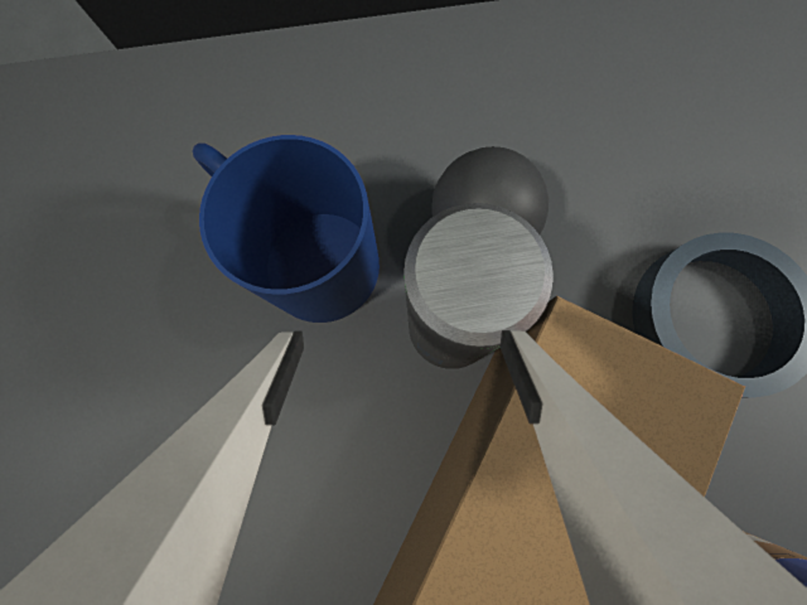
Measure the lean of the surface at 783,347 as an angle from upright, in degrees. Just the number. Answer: 0
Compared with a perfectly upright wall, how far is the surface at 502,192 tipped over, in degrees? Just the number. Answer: 80
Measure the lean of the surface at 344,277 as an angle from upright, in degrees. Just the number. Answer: 1
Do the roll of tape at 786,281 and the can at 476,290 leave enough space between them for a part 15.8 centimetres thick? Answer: No
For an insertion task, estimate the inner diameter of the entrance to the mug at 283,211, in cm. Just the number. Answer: 7.5
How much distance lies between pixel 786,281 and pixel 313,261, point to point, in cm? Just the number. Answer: 28.7
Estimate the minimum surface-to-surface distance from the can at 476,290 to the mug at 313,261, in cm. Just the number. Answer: 2.7
